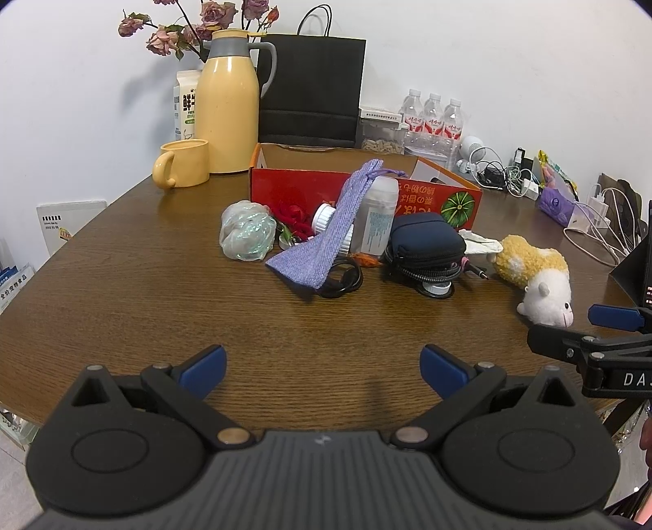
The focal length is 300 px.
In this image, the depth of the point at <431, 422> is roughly 2.5 inches.
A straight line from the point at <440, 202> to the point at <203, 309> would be 13.1 inches long.
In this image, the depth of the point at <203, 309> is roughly 9.9 inches.
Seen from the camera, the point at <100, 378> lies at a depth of 2.9 inches.
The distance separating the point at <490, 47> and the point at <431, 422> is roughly 40.6 inches.
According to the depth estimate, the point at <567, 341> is 5.1 inches from the camera.
